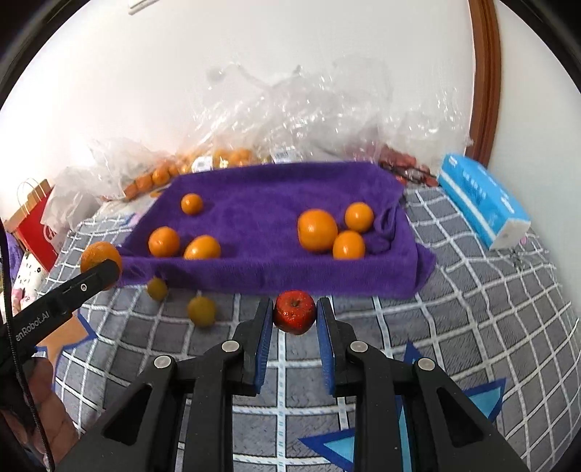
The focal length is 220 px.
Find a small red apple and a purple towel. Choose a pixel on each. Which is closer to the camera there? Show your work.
Small red apple: at (295, 310), depth ≈ 10.5 cm
Purple towel: at (253, 207), depth ≈ 30.1 cm
Compare the depths: 10.5 < 30.1
Answer: small red apple
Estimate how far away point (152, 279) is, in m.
0.20
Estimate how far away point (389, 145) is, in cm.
37.2
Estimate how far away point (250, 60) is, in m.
0.33
